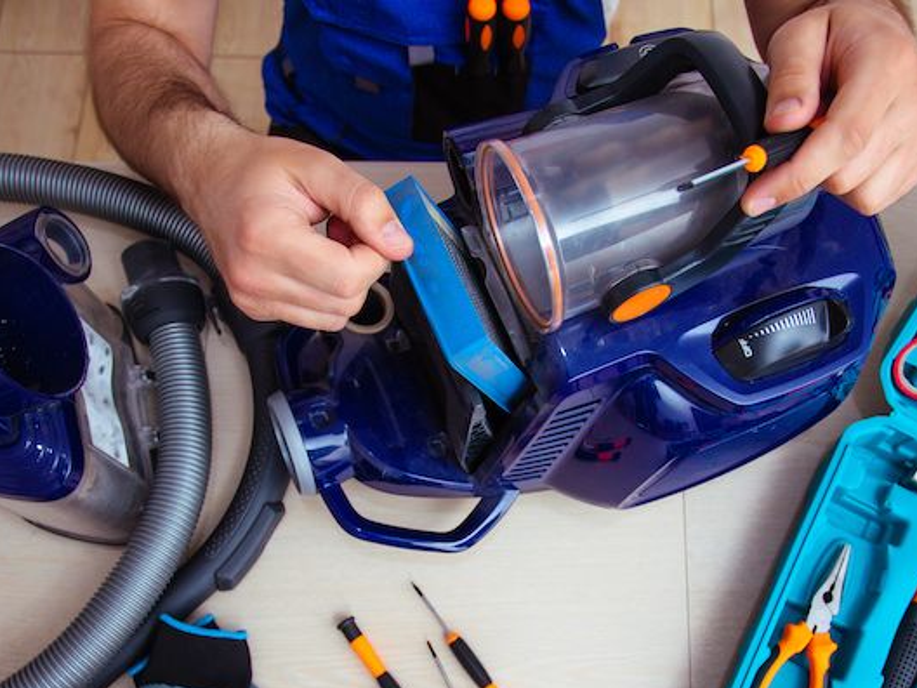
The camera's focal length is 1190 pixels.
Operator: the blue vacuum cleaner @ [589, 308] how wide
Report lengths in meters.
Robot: ~0.261 meters
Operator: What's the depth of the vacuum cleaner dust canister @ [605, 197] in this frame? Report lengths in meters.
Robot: ~0.719 meters
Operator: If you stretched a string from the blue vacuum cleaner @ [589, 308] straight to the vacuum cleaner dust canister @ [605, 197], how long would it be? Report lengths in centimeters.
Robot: ~6.7 centimeters
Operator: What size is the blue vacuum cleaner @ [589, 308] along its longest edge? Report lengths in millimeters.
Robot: ~379 millimeters
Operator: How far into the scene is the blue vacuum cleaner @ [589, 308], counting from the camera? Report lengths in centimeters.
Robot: ~73.4 centimeters
